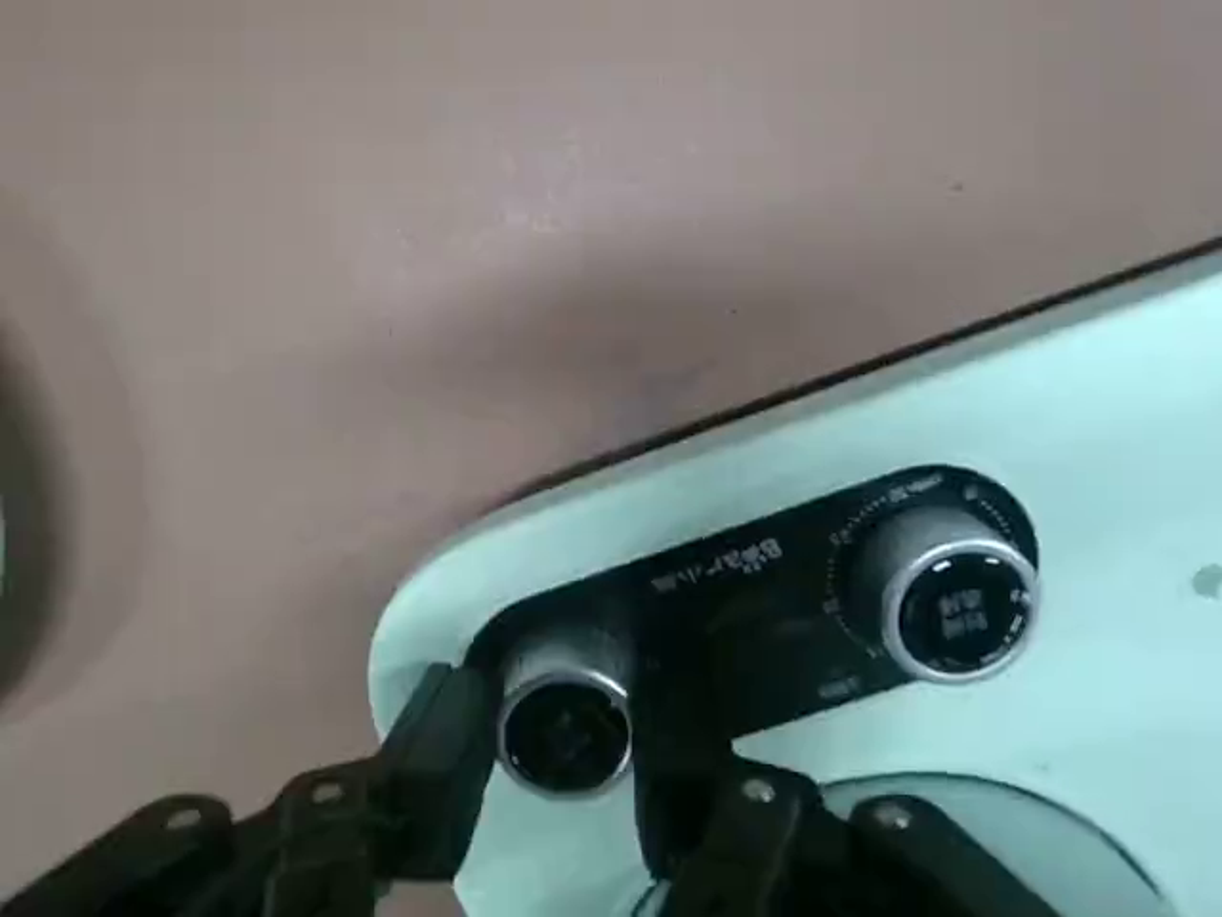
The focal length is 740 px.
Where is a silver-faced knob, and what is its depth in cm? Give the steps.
Pixel: (564, 723)
Edge pixels: (562, 797), (566, 629)
Apparent size = √((566 - 562)² + (797 - 629)²) = 168 px
Actual size ≈ 3.5 cm
Distance from the camera = focal length · actual size / apparent size = 740 · 3.5 / 168 = 15.4 cm
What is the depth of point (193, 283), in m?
0.20
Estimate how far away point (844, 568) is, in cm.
16.2
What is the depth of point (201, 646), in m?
0.23
